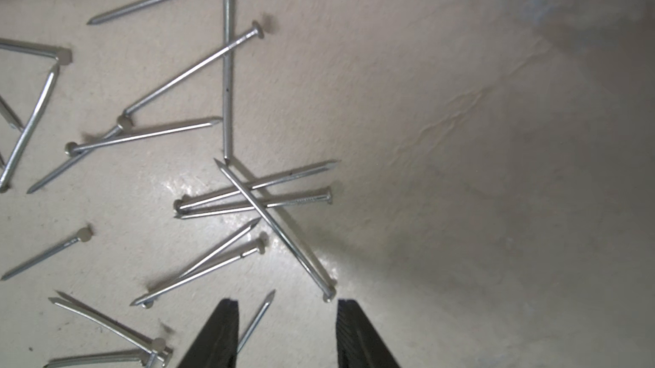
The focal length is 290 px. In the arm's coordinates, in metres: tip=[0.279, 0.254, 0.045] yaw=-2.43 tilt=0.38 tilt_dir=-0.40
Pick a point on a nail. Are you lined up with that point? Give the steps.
Nail: at (324, 282)
Going straight down, the gripper lands at: (301, 270)
Error right in the picture ≈ 0.010 m
Error up in the picture ≈ -0.004 m
Picture right, in the arm's axes = (cos(yaw), sin(yaw)) = (cos(-2.43), sin(-2.43)) = (-0.757, -0.653)
Picture up, in the arm's axes = (-sin(yaw), cos(yaw)) = (0.653, -0.757)
Move = error right · picture right + error up · picture up = 0.010 · (-0.757, -0.653) + (-0.004) · (0.653, -0.757) = (-0.010, -0.004) m
Target = tip + move = (0.279, 0.254) + (-0.010, -0.004) = (0.269, 0.250) m
Length of the move = √((-0.010)² + (-0.004)²) = 0.011 m
Lined up (within 0.02 m)? 0.011 < 0.02, so yes
